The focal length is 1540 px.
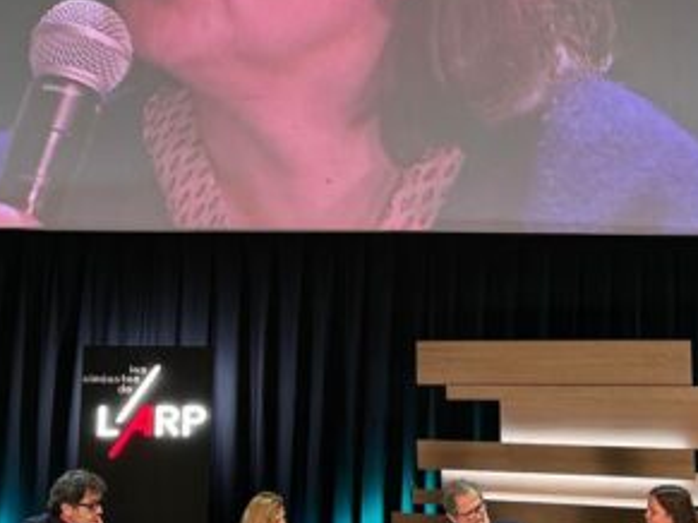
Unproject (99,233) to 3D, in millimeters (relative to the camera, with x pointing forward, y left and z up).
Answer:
(8449, 1345, 155)

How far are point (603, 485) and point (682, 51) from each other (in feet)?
6.74

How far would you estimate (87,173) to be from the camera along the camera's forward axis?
735 centimetres

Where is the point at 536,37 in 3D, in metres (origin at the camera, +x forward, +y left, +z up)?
(7.20, -0.88, 1.06)

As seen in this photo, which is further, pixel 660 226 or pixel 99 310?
pixel 99 310

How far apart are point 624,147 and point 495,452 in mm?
1566

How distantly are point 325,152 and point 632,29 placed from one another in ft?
5.12

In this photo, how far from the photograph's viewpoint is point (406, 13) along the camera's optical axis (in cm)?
722

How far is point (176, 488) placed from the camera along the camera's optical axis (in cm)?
777

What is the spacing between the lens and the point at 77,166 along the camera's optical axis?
24.1 feet

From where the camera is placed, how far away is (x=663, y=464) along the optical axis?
691 cm

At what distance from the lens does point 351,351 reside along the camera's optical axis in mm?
8227

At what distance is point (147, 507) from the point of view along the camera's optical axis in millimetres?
7768

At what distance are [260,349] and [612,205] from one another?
87.3 inches

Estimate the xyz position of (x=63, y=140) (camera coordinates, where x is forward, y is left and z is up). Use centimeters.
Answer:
(737, 135, 58)

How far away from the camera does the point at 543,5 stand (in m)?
7.19

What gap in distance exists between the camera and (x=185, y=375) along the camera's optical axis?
788 centimetres

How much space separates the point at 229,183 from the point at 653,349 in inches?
83.3

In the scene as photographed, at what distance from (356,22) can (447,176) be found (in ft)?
2.77
